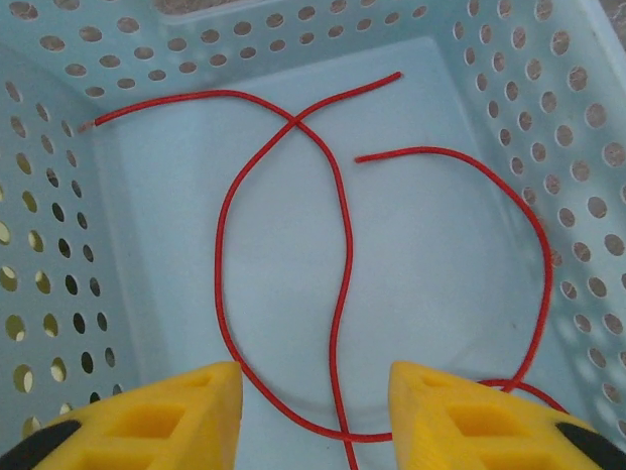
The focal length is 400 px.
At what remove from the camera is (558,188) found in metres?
0.160

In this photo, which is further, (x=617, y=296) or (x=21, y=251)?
(x=617, y=296)

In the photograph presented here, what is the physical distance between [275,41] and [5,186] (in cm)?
12.6

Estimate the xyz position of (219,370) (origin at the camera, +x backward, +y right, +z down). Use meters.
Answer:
(-0.084, -0.020, 0.029)

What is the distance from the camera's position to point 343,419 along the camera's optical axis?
6.80 inches

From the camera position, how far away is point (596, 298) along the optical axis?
157 millimetres

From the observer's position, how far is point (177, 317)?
183 millimetres

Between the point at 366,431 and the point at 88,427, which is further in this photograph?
the point at 366,431

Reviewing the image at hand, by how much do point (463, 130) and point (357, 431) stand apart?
0.157m

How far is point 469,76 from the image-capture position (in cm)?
19.5

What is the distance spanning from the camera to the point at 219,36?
173 millimetres

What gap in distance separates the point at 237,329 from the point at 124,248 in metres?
0.066

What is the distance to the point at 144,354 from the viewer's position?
178mm

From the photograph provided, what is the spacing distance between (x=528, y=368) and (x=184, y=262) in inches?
6.56

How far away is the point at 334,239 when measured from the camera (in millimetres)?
192

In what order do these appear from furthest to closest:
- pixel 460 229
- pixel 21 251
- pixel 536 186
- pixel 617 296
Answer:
pixel 460 229 > pixel 536 186 > pixel 617 296 > pixel 21 251

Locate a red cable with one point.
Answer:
[338,255]

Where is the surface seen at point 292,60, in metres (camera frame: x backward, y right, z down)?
(-0.201, -0.010, -0.090)
